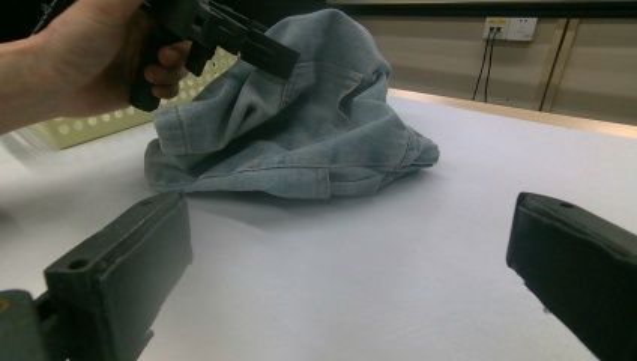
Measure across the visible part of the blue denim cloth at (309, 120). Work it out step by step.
Real span ≈ 18.9 cm
Endpoints: (189, 192), (389, 73)
Span in pixels = √((389 − 189)² + (192 − 73)²) = 233 px
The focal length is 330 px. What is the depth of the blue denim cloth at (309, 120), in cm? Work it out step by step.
Depth = focal length × real span ÷ span in pixels = 330 × 18.9 ÷ 233 = 26.8 cm
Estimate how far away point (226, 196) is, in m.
0.273
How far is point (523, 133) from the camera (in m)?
0.343
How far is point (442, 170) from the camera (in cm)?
28.9
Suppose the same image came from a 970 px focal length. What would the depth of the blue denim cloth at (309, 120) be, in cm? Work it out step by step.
Depth = focal length × real span ÷ span in pixels = 970 × 18.9 ÷ 233 = 78.7 cm
